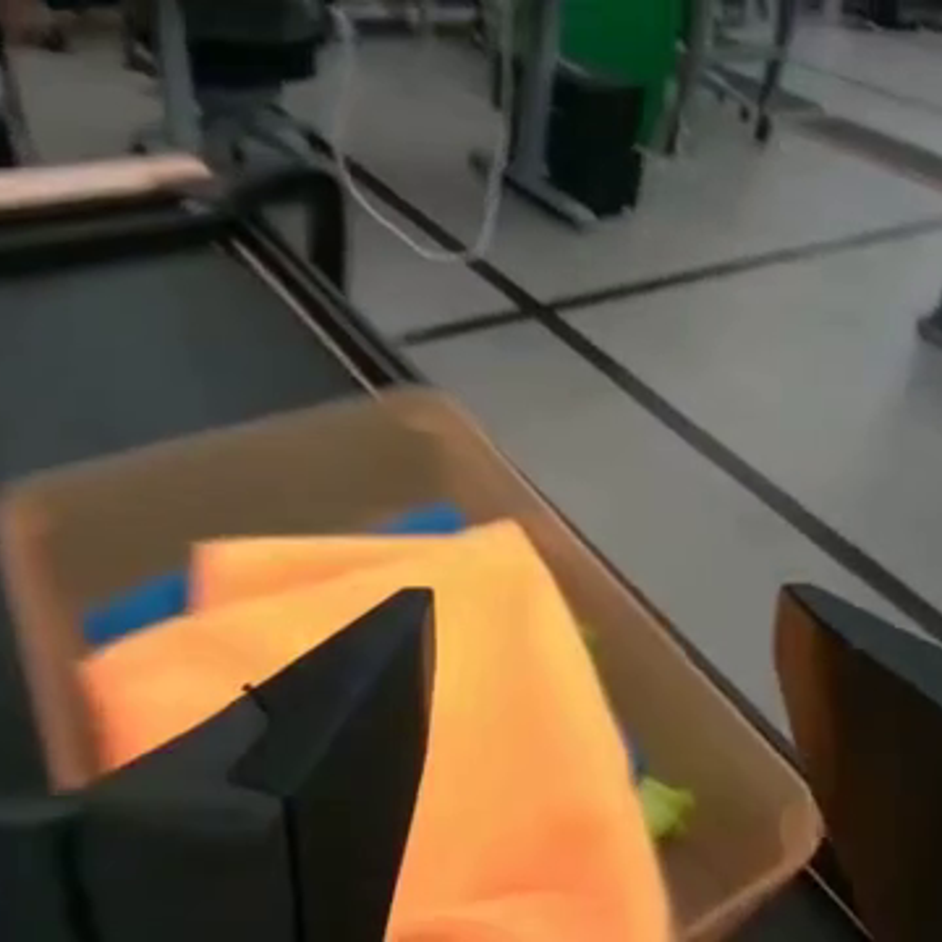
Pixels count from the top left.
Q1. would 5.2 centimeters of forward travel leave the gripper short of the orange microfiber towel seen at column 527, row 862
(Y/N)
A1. Y

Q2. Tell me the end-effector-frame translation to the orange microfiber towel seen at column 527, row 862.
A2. 0.9 centimeters to the left; 11.0 centimeters down; 6.9 centimeters forward

